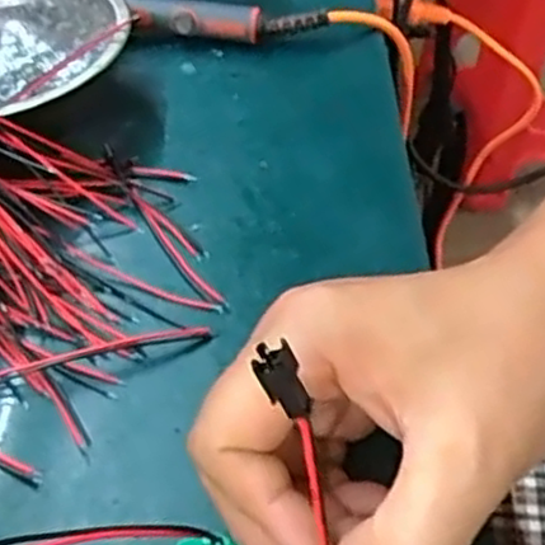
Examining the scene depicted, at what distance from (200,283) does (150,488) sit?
0.087 m

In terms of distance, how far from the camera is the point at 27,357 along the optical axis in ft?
1.064

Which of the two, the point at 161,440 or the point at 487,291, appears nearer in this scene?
the point at 487,291

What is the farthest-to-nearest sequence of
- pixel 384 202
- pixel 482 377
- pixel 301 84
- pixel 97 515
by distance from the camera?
1. pixel 301 84
2. pixel 384 202
3. pixel 97 515
4. pixel 482 377

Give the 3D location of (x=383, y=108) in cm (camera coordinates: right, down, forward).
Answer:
(5.2, -7.8, 41.6)

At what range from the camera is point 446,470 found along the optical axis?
21.7 centimetres

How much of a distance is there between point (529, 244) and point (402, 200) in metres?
0.115

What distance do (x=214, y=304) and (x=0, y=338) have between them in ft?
0.267

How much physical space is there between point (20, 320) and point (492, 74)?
0.941 meters

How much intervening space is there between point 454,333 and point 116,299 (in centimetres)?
15.4

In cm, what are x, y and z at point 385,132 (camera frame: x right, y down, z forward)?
(5.2, -6.5, 40.5)

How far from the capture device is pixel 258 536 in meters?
0.238

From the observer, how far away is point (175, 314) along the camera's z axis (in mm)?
336

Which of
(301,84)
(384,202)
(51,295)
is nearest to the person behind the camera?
(51,295)

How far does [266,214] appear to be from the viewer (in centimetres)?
37.2

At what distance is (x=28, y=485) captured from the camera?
0.287 metres

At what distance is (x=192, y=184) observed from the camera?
15.15 inches

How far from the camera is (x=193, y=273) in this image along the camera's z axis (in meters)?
0.348

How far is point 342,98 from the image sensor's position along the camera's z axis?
0.427 metres

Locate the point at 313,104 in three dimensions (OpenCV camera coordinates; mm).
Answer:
(20, -82, 424)

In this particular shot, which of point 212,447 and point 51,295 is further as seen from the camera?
point 51,295

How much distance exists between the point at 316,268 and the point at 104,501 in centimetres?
12.3

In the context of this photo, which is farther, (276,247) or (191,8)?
(191,8)
